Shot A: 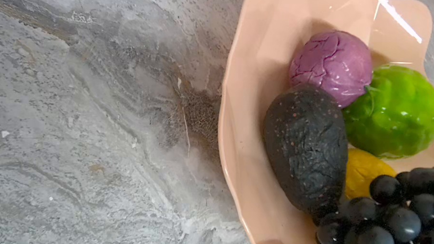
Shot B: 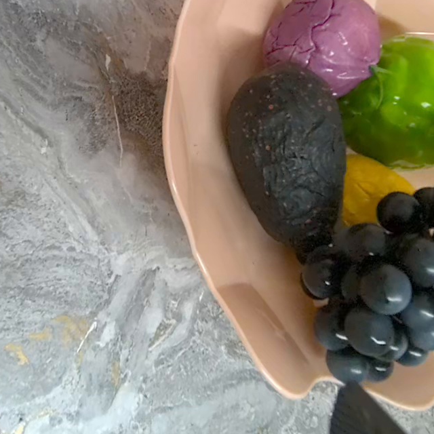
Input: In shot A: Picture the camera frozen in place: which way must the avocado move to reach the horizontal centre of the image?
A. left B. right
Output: A. left
